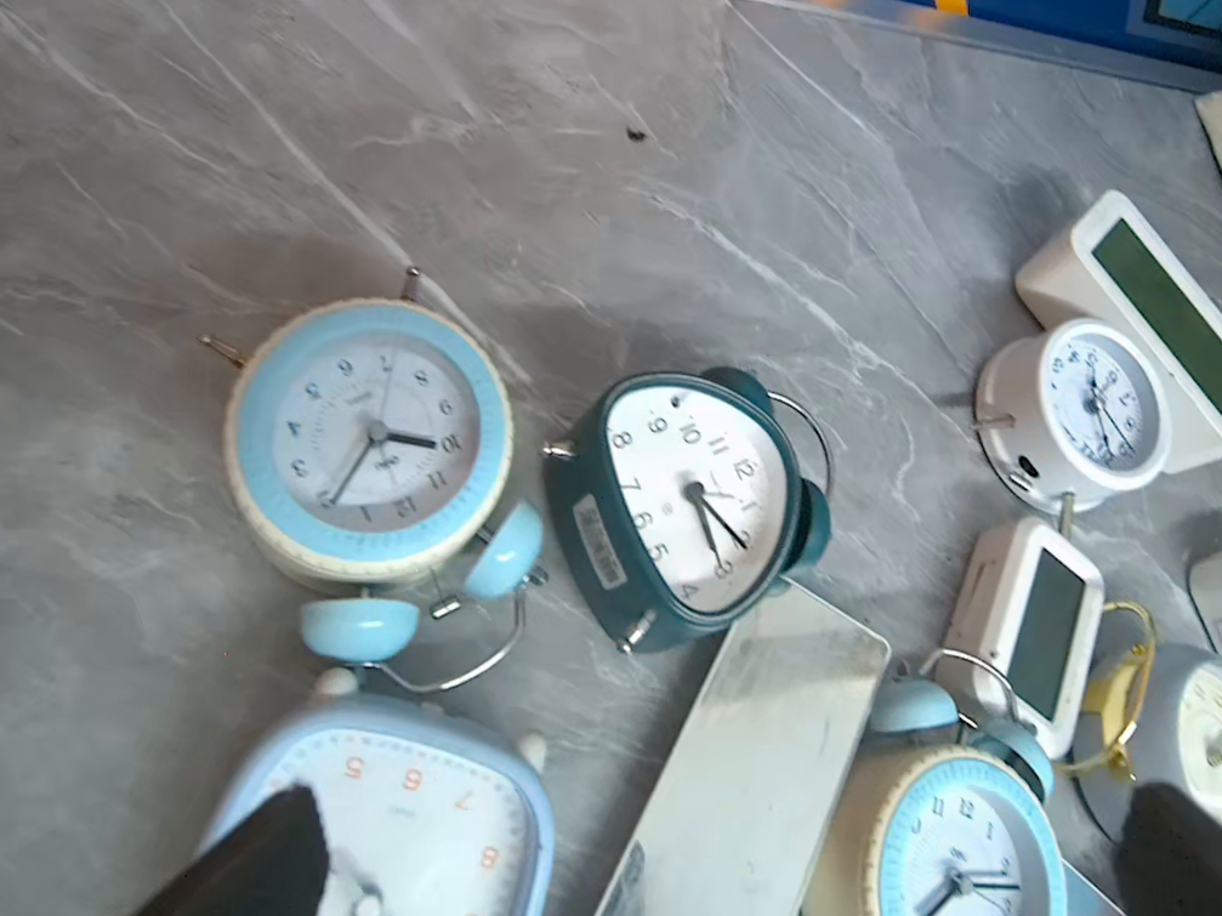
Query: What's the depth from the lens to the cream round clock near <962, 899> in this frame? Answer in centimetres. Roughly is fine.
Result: Close to 28cm.
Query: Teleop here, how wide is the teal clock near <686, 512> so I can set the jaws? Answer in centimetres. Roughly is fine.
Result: Best guess: 9cm.
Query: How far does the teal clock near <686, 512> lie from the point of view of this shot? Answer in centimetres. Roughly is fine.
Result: Maybe 29cm.
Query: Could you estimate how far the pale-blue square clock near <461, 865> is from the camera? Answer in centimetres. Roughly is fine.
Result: 23cm.
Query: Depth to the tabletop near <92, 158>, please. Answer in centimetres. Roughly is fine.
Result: Looks like 29cm.
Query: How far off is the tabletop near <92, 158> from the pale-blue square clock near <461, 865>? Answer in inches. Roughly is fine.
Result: Approximately 10in.
